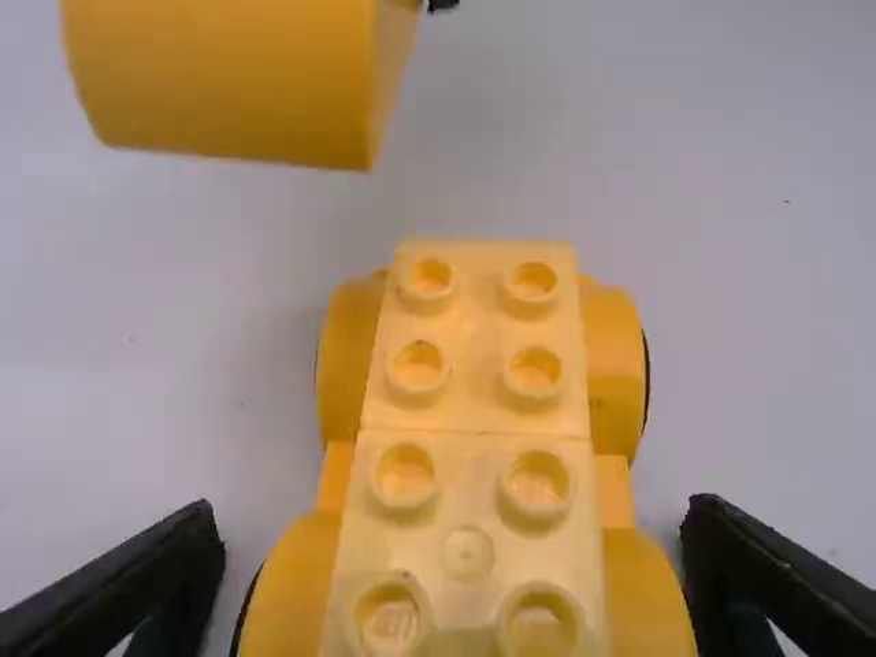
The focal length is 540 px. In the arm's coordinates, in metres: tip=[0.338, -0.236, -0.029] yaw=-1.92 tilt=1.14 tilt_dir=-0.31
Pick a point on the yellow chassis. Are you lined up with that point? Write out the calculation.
Yellow chassis: pixel (472, 472)
Spot straight below the gripper: (452, 527)
Offset right in the image ≈ 0.005 m
Offset up in the image ≈ -0.003 m
Image right, in the arm's axes = (cos(yaw), sin(yaw)) = (cos(-1.92), sin(-1.92)) = (-0.342, -0.940)
Image up, in the arm's axes = (-sin(yaw), cos(yaw)) = (0.940, -0.342)
Move = offset right × image right + offset up × image up = 0.005 × (-0.342, -0.940) + (-0.003) × (0.940, -0.342) = (-0.005, -0.004) m
New position = tip + move = (0.338, -0.236) + (-0.005, -0.004) = (0.333, -0.240) m
Length of the move = √((-0.005)² + (-0.004)²) = 0.006 m
Lined up (within 0.02 m)? 0.006 < 0.02, so yes
